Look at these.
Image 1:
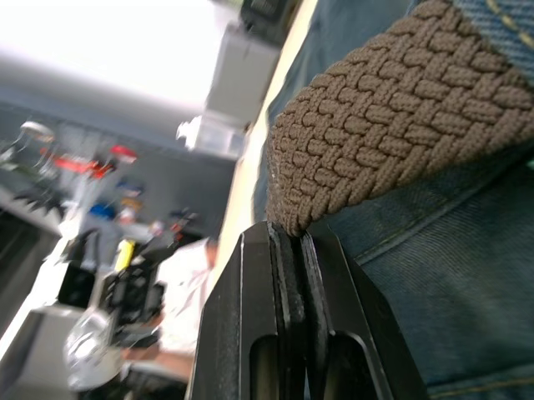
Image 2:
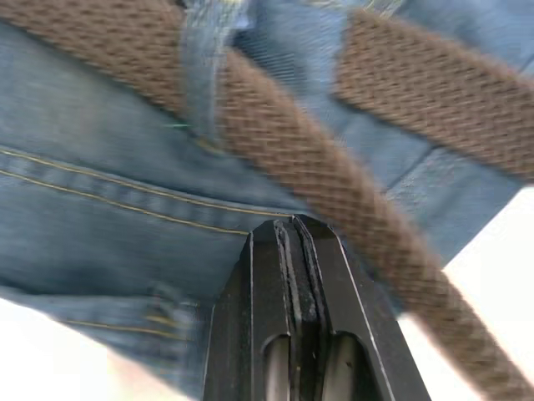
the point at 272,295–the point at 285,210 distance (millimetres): 39
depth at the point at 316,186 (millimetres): 90
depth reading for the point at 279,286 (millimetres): 63
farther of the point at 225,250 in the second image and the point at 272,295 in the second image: point at 225,250 in the second image
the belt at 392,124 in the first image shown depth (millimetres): 66
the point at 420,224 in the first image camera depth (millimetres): 139
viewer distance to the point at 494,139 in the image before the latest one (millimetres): 59
